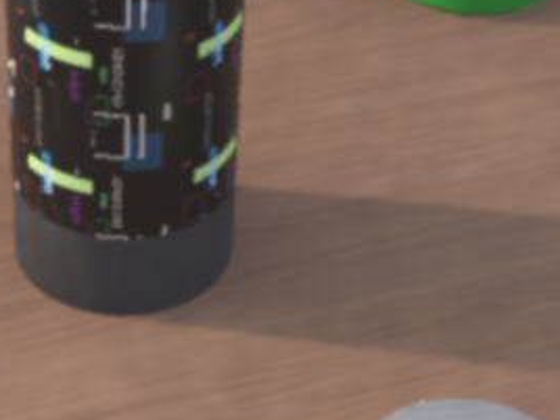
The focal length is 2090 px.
Looking at pixel [255, 111] and pixel [170, 226], the camera sits closer to pixel [170, 226].
The z-distance from the camera to pixel [299, 228] is 86.9cm.
Measured in 3D, the distance from pixel [255, 111] to pixel [63, 391] is 19.2cm.
Measured from the camera, pixel [63, 391] is 79.0cm away.
The distance between the lens and pixel [241, 174] is 89.5cm.
The direct distance between pixel [297, 136] and pixel [241, 174] works out to 3.7cm.
The scene depth at pixel [475, 383] is 80.4cm.
The actual distance between pixel [299, 228] and pixel [475, 383] is close to 11.0cm.
